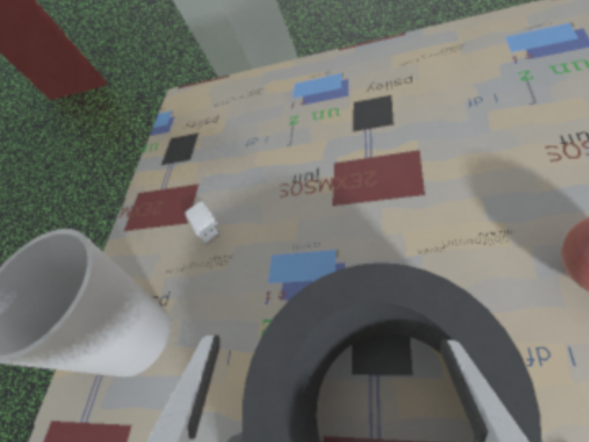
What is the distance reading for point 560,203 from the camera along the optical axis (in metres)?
0.22

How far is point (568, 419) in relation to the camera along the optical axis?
0.17 meters

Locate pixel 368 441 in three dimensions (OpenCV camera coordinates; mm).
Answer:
(37, 105, 191)

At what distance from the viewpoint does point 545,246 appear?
0.688 ft

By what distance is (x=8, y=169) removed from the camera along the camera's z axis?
7.760ft

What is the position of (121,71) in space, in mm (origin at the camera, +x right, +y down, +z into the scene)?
(-1121, -989, 2582)

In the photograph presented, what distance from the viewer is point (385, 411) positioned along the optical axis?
0.20m

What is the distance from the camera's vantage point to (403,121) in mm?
291

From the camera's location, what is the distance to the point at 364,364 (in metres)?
0.21

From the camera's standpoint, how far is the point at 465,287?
21.3 centimetres
